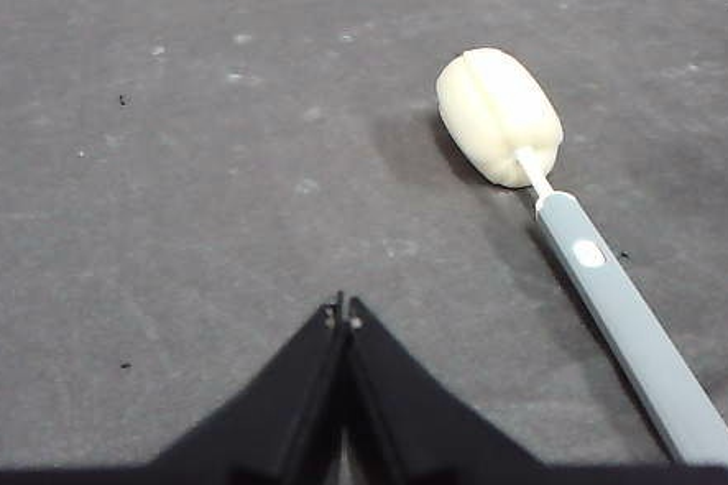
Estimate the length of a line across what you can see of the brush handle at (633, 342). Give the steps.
True span ≈ 2.0 cm
Opposite edges: (615, 355), (661, 325)
Apparent span = √((661 − 615)² + (355 − 325)²) = 55 px
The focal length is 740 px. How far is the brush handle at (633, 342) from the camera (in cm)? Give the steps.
Distance from the camera = focal length × true span / apparent span = 740 × 2.0 / 55 = 26.9 cm
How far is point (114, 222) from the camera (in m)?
0.373
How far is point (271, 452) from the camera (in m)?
0.081
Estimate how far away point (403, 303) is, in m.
0.313
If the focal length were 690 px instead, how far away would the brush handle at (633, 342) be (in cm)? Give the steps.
Distance from the camera = focal length × true span / apparent span = 690 × 2.0 / 55 = 25.1 cm
